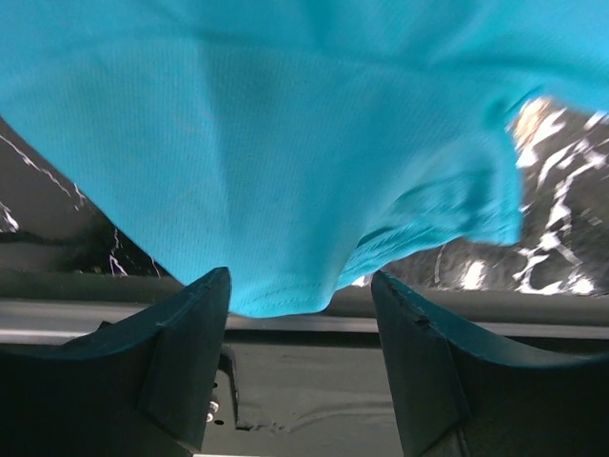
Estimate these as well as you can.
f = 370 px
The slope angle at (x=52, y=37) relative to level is 6 degrees.
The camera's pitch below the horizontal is 57 degrees.
